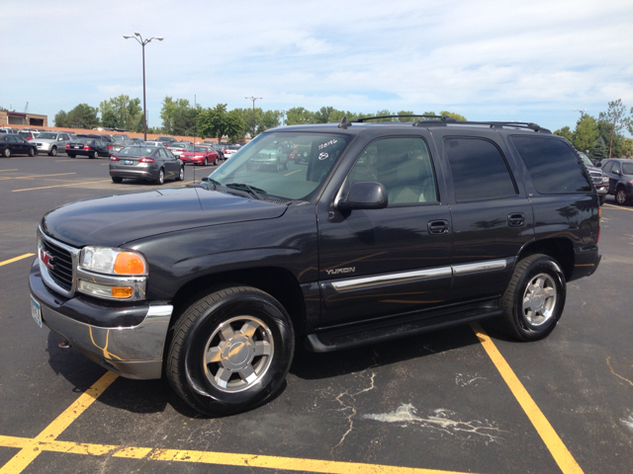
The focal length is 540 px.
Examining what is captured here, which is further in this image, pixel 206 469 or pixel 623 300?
pixel 623 300

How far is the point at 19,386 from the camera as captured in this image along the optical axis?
3709 millimetres

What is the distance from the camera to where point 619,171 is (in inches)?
813

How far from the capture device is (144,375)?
3150 mm

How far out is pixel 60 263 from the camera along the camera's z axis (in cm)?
344

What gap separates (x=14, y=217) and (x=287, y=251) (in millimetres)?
9692

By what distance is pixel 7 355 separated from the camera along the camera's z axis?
4184 millimetres

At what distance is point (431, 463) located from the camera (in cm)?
302

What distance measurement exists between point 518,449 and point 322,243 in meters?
1.74

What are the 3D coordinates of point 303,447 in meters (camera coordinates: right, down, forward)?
(-0.08, 1.23, 3.13)

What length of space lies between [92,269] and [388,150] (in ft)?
7.52

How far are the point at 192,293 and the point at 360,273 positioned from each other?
1.17 m

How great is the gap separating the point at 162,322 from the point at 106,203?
123 centimetres

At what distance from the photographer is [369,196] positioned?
3541mm

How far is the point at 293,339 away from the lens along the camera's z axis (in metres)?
3.65

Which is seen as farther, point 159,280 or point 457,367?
point 457,367

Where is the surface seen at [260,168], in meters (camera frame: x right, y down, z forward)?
(-0.47, -0.57, 4.46)

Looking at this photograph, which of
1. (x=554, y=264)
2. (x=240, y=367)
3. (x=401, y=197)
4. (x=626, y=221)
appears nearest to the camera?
(x=240, y=367)

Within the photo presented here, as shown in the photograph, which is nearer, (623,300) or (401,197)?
(401,197)

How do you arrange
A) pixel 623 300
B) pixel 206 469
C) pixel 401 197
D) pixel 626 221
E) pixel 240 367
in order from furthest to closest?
pixel 626 221 > pixel 623 300 > pixel 401 197 > pixel 240 367 > pixel 206 469

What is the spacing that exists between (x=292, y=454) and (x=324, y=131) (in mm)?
2459

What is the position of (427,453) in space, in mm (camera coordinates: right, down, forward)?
(648, 1265, 3119)

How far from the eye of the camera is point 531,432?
342cm
